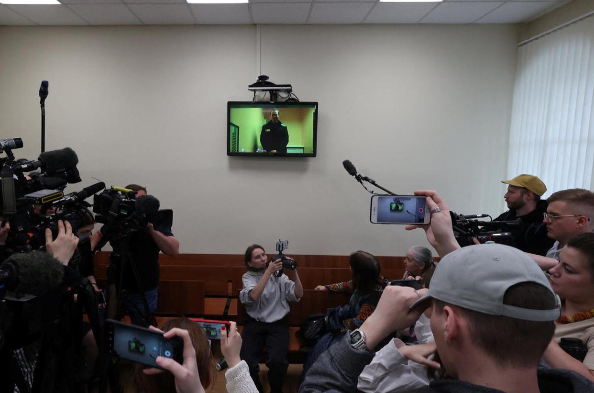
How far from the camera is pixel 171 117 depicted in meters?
4.04

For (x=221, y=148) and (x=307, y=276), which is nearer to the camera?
(x=307, y=276)

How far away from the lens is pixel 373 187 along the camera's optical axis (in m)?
4.24

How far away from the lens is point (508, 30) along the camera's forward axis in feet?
13.8

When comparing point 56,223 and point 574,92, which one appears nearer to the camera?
point 56,223

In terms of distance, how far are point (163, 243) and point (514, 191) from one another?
278 centimetres

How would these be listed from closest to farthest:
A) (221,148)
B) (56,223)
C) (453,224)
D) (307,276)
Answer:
1. (56,223)
2. (453,224)
3. (307,276)
4. (221,148)

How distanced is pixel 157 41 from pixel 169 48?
0.15 meters

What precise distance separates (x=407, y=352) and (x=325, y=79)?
3620mm

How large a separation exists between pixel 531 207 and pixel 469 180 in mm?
1443

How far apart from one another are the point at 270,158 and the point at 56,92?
2.68 meters

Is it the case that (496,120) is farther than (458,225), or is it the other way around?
(496,120)

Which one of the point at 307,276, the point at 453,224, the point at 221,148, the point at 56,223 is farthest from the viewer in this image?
the point at 221,148

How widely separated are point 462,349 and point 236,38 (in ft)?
13.3

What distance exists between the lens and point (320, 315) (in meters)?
2.62

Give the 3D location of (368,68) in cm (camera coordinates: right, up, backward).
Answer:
(81, 150, -415)

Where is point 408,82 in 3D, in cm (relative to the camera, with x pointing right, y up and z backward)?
(128, 133, -420)

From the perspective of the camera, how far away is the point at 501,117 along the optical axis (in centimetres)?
429

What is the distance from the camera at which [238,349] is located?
1077 millimetres

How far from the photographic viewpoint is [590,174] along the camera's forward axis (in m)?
3.36

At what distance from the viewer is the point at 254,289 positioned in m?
2.60

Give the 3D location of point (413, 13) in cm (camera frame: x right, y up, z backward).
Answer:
(120, 192, -377)

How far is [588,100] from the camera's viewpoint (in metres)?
3.38
